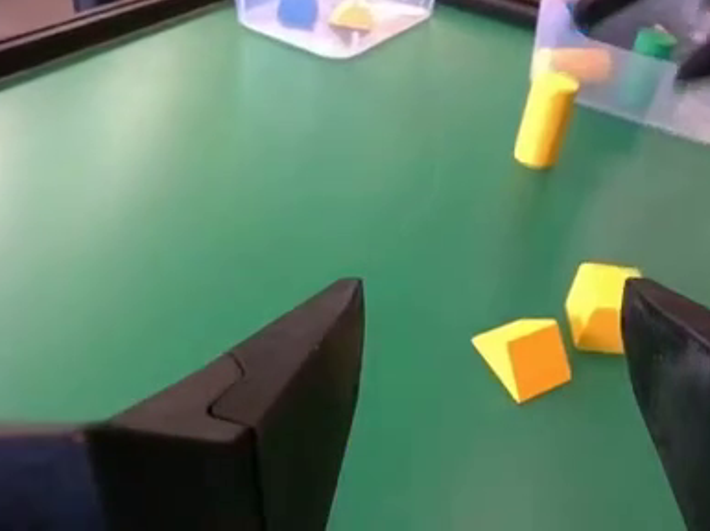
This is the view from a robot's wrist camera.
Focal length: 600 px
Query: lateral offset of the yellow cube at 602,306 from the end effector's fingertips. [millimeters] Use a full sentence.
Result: The left-right offset of the yellow cube at 602,306 with respect to the end effector is 61 mm to the right.
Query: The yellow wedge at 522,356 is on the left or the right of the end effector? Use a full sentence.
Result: For alignment with the yellow wedge at 522,356, the direction of travel is right.
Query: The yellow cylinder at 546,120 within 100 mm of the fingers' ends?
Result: no
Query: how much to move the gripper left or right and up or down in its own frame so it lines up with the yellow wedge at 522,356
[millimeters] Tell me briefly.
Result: Go 23 mm to the right and 96 mm down.
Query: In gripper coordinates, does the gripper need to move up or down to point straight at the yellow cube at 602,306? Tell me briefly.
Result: It's down.
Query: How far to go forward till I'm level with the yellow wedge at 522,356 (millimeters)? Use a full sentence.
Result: For the fingertips to be even with the yellow wedge at 522,356, the arm must advance 128 mm.
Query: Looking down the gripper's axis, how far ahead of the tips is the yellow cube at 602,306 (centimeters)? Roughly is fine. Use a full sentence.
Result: In the gripper's forward direction, the gap from the tips to the yellow cube at 602,306 measures 15 cm.
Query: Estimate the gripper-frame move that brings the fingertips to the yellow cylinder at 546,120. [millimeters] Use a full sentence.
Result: Go 57 mm to the right, 28 mm down and 300 mm forward.
